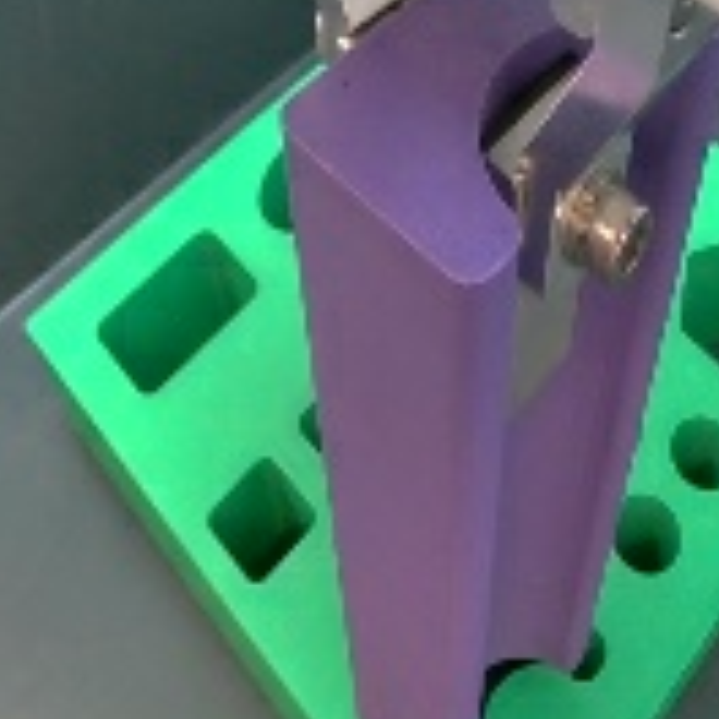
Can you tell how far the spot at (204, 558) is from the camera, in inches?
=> 10.4
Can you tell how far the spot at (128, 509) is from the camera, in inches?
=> 13.1
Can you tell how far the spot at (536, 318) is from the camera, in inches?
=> 5.0
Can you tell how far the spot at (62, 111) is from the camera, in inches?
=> 15.0
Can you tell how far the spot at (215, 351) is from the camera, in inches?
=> 11.9
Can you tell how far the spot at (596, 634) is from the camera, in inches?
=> 9.7
